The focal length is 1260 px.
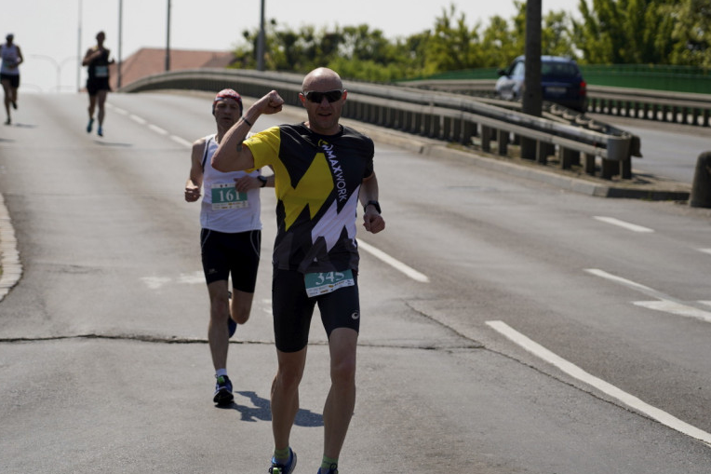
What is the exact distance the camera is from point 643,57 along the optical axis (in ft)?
263

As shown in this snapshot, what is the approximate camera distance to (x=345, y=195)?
5775mm

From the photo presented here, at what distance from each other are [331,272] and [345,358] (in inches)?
15.7

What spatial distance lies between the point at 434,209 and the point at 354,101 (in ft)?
48.6

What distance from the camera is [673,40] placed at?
7961 centimetres

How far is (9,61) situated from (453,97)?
10.0m

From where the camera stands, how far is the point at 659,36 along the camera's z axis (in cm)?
7683

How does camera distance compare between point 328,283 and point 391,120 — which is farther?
point 391,120

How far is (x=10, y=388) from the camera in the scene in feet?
26.1

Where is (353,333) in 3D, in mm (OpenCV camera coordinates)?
(-11, 436, 5685)

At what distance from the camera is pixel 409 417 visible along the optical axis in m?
7.40

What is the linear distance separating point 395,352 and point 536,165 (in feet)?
48.0

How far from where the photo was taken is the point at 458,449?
22.0 feet

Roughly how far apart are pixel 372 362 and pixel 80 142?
1823cm

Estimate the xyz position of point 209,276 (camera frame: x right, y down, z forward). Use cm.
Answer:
(-92, 25, 799)

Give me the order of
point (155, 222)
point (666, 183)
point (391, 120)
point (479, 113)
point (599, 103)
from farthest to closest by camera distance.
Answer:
1. point (599, 103)
2. point (391, 120)
3. point (479, 113)
4. point (666, 183)
5. point (155, 222)

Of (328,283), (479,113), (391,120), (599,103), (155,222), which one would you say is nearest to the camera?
(328,283)

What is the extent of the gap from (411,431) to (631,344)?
3.28 m

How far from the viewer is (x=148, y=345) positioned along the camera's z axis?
9.45 meters

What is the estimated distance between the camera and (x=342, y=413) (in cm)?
576

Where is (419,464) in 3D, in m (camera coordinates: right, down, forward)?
(0.32, 1.16, 6.42)

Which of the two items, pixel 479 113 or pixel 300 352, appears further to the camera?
pixel 479 113

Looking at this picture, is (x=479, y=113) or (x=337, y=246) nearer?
(x=337, y=246)
